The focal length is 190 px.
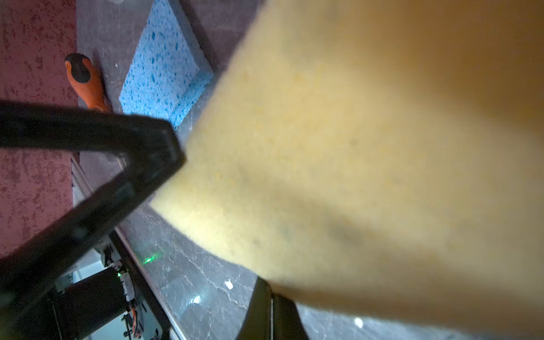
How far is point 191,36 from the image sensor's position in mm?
143

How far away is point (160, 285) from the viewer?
0.240 m

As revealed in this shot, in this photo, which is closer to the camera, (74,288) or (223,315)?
(223,315)

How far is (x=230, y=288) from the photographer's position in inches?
6.34

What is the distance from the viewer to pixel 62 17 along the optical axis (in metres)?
0.326

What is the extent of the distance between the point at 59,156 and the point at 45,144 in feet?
1.765

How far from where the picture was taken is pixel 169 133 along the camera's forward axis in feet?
0.200

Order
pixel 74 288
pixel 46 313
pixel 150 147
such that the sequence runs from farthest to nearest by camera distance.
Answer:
pixel 74 288 → pixel 46 313 → pixel 150 147

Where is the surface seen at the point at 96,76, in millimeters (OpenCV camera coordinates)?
(-229, -110, 254)

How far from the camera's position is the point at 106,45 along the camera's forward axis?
24.4 centimetres

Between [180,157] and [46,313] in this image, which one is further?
[46,313]

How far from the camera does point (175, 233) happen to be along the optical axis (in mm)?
202

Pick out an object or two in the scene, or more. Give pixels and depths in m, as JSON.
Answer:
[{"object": "screwdriver", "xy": [85, 80], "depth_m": 0.244}]

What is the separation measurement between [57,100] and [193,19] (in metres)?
0.407

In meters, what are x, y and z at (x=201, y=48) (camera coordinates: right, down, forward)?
(-0.052, -0.084, 0.147)

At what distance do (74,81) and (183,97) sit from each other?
208 millimetres

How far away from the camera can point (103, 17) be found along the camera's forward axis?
0.783ft

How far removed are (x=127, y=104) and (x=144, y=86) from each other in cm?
4.2
